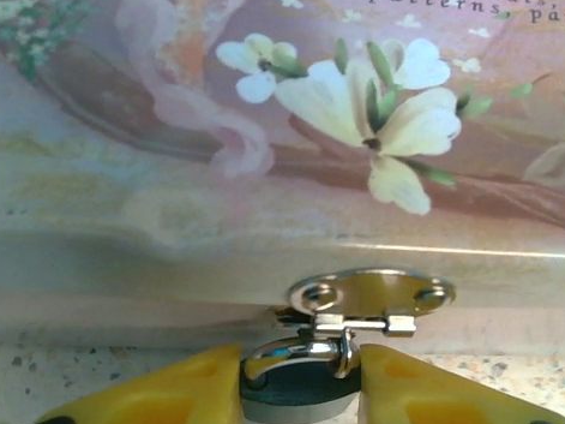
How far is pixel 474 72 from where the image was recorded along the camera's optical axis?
0.260ft

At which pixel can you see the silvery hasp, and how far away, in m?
[372, 298], 0.068 m

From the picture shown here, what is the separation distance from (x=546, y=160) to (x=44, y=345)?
5.10 inches

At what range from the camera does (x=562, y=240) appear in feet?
0.215

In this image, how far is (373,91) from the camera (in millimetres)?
74

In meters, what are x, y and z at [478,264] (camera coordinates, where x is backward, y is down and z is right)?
(-0.063, 0.007, 0.027)

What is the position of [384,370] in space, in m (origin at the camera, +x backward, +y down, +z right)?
(-0.078, 0.027, 0.017)

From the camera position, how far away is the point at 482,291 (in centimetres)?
7.0

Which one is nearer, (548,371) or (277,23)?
(277,23)

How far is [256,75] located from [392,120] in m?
0.022

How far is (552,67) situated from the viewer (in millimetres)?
82

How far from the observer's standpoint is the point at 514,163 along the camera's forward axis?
0.073m

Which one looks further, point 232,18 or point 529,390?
point 529,390

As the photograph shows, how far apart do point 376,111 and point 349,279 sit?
27mm

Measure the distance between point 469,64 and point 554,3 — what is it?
2.8 cm

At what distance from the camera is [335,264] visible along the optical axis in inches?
2.42

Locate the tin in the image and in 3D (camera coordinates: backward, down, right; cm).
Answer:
[270,91], at (-6.8, -1.8, -0.2)

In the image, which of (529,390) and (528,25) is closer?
(528,25)

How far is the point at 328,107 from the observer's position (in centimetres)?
7.0
